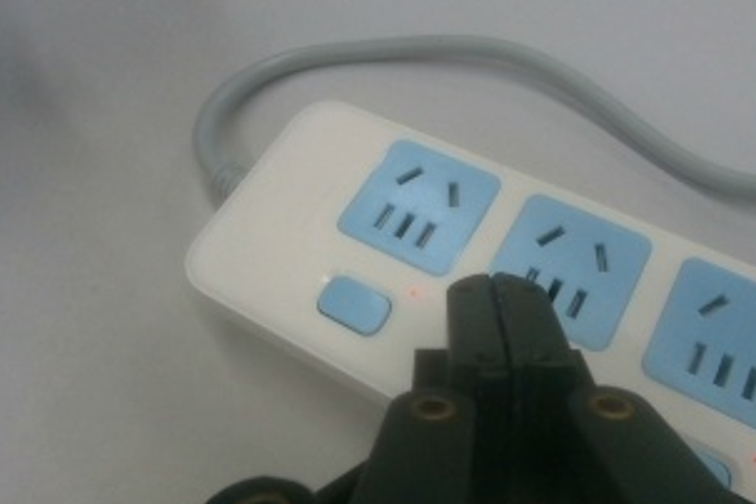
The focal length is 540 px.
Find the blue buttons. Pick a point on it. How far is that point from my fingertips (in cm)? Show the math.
Where the fingertips would meet: pixel (486, 313), depth ≈ 11.2 cm
Blue buttons: pixel (355, 308), depth ≈ 13.4 cm
Forward = object depth − fingertip depth = 13.4 − 11.2 = 2.2 cm
Right of the fingertips ≈ -3.0 cm
Down from the fingertips ≈ 0.0 cm
Total distance = √(forward² + right² + down²) = √(2.2² + (-3.0)² + 0.0²) = 3.7 cm
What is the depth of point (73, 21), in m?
0.229
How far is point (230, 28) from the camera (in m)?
0.221
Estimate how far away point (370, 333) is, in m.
0.131
